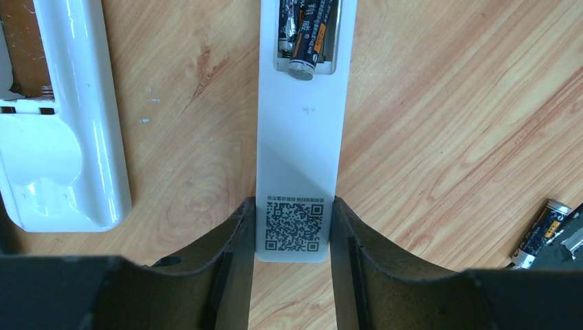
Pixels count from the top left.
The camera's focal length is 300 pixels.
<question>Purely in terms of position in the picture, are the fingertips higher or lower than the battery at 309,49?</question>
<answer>The fingertips are lower in the picture.</answer>
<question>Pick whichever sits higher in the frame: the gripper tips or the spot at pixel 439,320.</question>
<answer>The gripper tips are higher in the frame.</answer>
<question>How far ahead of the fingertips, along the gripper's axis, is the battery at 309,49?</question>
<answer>In the pointing direction, the distance still to close between the jaws and the battery at 309,49 is 2.0 centimeters.</answer>
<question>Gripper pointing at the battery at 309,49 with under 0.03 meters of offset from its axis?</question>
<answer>no</answer>
